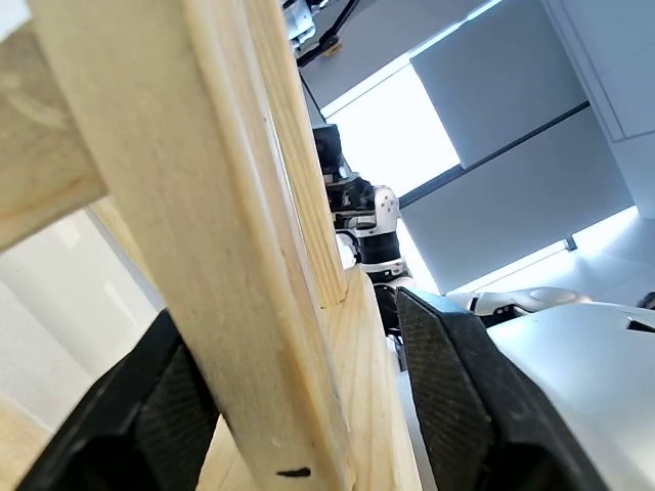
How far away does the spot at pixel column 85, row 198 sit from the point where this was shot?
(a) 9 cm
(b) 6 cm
(b) 6 cm
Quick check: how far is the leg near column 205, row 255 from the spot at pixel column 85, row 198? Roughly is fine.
3 cm
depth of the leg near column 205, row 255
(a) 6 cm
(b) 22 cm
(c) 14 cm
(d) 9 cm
(a) 6 cm
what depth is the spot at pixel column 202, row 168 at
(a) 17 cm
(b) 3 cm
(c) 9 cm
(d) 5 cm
(d) 5 cm
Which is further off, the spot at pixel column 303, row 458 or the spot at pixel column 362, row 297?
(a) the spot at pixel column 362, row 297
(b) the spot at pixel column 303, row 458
(a) the spot at pixel column 362, row 297
